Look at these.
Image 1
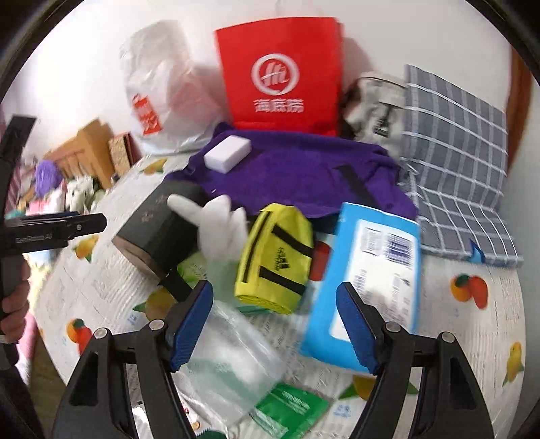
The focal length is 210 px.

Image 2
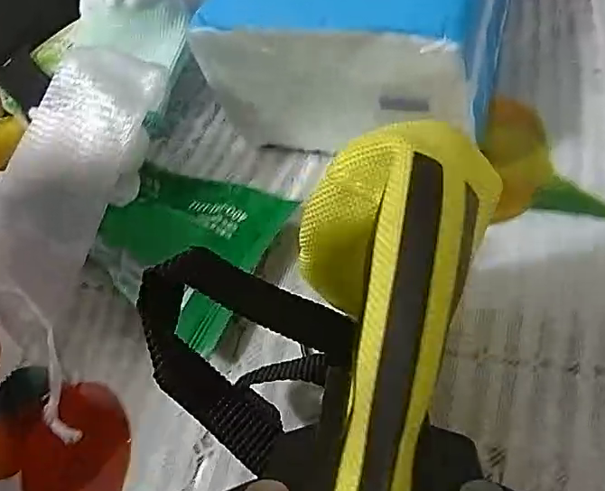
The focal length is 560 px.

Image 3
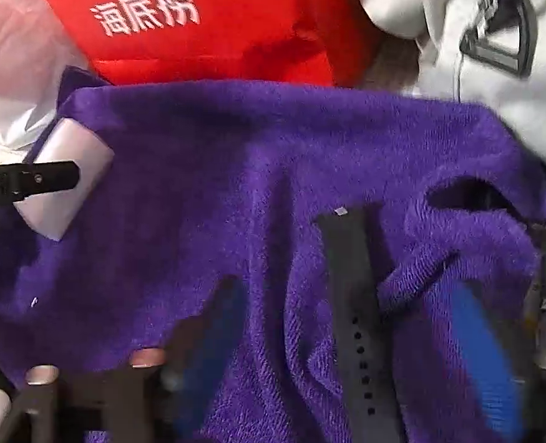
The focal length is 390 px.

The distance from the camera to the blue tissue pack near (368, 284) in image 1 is 5.9 inches.
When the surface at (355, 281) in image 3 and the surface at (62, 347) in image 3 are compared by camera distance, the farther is the surface at (62, 347) in image 3.
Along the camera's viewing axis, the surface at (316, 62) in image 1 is 10.5 inches out.
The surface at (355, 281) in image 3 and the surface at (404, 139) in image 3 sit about 2.9 inches from each other.
